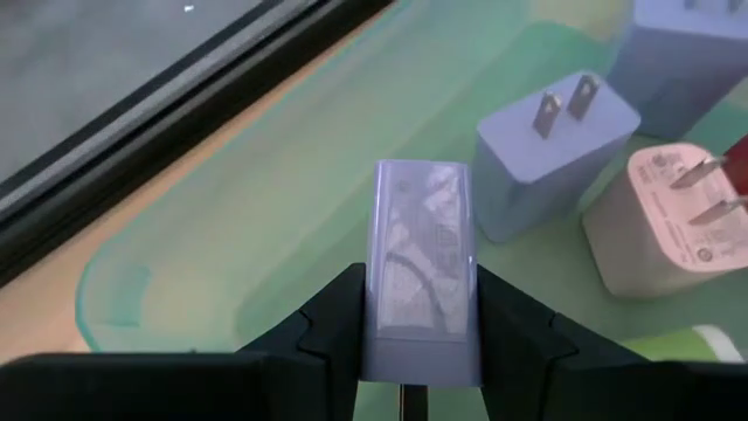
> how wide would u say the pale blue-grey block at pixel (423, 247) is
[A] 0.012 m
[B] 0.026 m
B
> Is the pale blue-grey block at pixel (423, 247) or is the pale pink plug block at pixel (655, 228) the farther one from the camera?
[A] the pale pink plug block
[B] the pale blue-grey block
A
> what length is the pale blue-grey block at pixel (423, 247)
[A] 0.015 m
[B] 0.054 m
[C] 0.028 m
B
